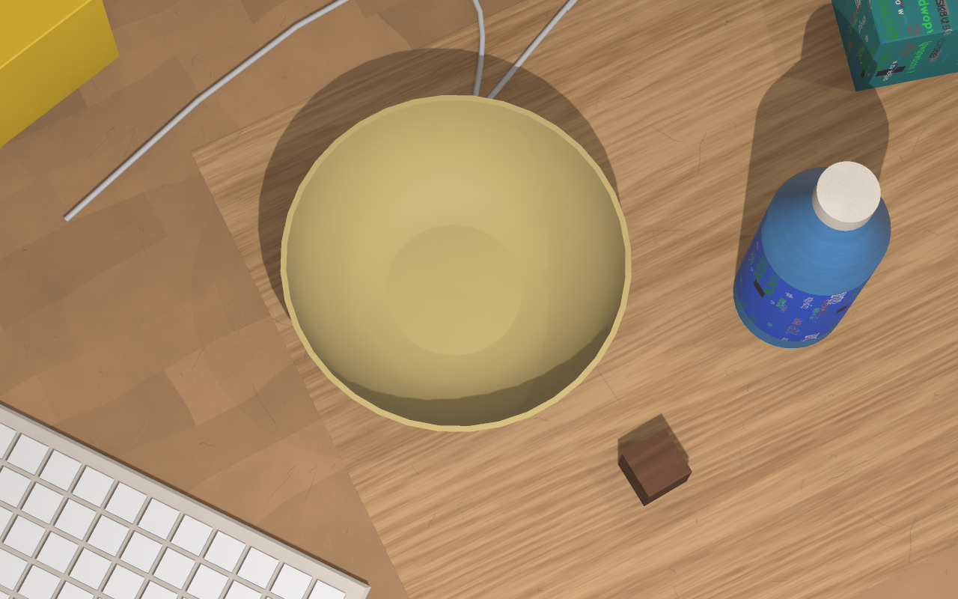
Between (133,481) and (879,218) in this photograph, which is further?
(133,481)

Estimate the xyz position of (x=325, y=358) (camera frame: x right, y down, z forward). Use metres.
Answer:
(-0.079, 0.030, 1.216)

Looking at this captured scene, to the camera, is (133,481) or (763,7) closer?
(133,481)

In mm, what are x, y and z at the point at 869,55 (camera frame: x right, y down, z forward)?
(208, -130, 1268)

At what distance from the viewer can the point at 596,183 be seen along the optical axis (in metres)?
1.236

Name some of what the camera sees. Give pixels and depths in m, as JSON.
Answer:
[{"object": "cube", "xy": [654, 467], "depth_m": 1.224}, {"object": "bottle", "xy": [812, 254], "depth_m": 1.140}]

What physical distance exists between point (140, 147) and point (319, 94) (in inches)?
3.98

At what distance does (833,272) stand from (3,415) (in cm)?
43.2

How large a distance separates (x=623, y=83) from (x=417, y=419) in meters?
0.233

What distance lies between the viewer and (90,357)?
1258 mm

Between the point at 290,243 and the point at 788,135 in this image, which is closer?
the point at 290,243

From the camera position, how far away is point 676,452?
1.227 meters

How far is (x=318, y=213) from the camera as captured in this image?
49.03 inches

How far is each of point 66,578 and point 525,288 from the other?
0.283 meters

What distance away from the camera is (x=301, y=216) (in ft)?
4.041

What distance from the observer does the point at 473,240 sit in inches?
50.27

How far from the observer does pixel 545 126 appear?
1.238m

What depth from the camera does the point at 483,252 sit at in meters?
1.275
